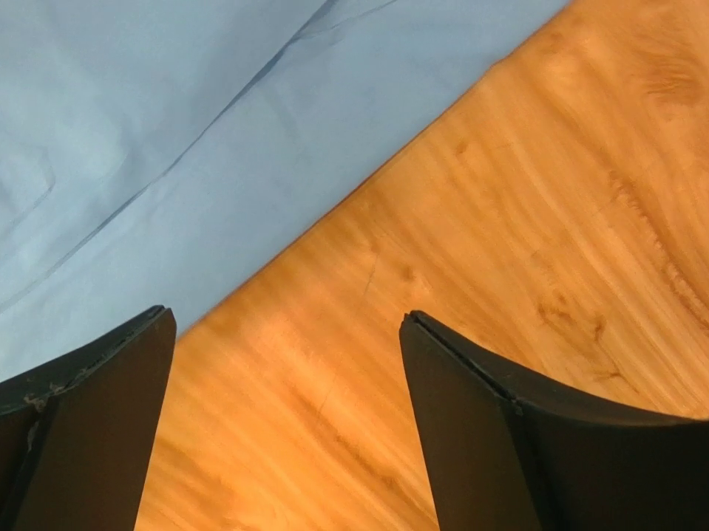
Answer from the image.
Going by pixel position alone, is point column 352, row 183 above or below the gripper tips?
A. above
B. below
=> A
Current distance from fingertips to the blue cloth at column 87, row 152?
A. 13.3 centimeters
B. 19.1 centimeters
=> B
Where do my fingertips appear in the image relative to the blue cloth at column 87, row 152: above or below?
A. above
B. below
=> B
